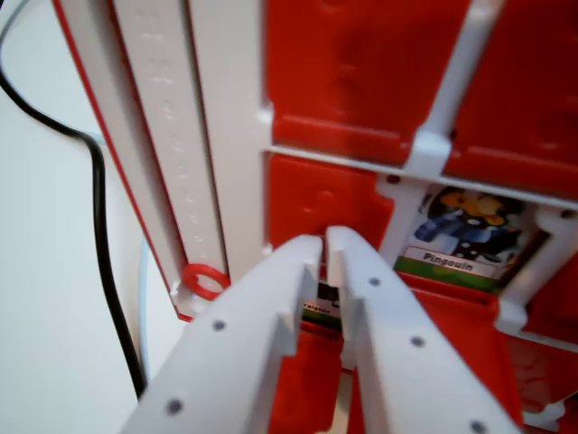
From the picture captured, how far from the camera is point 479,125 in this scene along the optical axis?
48 mm

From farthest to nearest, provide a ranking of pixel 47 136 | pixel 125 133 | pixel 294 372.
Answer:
pixel 47 136 > pixel 294 372 > pixel 125 133

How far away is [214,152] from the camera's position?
0.221 ft

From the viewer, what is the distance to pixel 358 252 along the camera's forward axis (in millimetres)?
63

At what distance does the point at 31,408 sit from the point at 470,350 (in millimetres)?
195

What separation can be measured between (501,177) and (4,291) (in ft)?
0.710

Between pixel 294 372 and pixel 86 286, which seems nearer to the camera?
pixel 294 372

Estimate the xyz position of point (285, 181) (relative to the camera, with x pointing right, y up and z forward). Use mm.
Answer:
(-1, 6, 67)

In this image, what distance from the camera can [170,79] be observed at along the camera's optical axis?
60mm

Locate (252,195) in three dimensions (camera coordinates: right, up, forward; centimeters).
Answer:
(-0.9, 0.3, 7.2)

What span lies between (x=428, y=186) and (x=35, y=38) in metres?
0.223

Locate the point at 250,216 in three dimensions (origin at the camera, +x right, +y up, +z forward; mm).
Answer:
(-10, -2, 77)

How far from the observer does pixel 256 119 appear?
0.192ft

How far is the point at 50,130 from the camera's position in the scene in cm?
16.4

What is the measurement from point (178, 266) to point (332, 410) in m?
0.065

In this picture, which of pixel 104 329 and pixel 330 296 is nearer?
pixel 330 296

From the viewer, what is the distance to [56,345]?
14.9 centimetres

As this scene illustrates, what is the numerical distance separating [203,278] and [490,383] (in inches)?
3.33

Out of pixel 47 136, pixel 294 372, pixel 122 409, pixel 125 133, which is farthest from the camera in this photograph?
pixel 47 136

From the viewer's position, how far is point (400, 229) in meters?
0.069

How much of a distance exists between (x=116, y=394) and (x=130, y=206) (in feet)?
0.280

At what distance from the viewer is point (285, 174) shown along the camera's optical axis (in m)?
0.066

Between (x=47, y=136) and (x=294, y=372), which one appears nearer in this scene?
(x=294, y=372)
